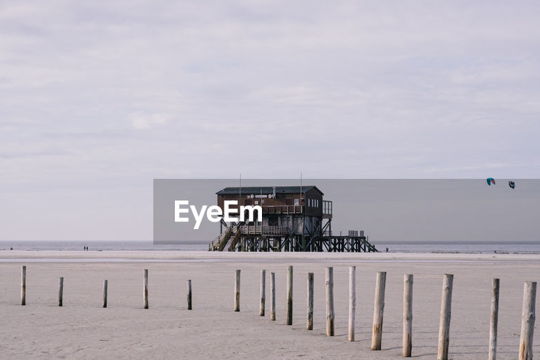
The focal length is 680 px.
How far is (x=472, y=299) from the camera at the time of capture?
76.7ft

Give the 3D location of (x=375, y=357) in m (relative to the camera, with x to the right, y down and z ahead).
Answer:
(2.01, 3.41, 12.90)

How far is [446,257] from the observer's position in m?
65.3

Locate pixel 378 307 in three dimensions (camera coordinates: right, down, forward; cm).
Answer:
(220, 260, 1379)

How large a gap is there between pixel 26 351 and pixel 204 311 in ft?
24.2

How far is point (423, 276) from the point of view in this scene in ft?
118

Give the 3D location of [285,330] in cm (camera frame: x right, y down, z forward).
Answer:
(38, 371, 1665)

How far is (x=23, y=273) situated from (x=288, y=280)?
9.65 metres

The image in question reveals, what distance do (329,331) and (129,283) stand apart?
18001 millimetres

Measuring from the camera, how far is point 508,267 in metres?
46.1

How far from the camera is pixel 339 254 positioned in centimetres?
7646

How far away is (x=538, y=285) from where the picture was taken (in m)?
29.3

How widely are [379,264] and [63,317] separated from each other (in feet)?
111

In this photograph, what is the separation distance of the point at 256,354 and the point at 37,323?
24.1ft

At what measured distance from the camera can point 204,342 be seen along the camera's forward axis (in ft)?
47.9

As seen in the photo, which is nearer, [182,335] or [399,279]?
[182,335]

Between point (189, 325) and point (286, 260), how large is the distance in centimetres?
3964

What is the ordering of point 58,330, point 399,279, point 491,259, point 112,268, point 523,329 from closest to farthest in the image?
point 523,329 → point 58,330 → point 399,279 → point 112,268 → point 491,259

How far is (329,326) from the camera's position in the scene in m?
15.6

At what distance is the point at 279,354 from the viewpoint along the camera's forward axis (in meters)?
13.4

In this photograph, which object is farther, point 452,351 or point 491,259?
point 491,259

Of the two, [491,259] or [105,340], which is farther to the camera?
[491,259]

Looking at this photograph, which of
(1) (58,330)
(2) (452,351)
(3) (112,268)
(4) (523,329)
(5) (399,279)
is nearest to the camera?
(4) (523,329)
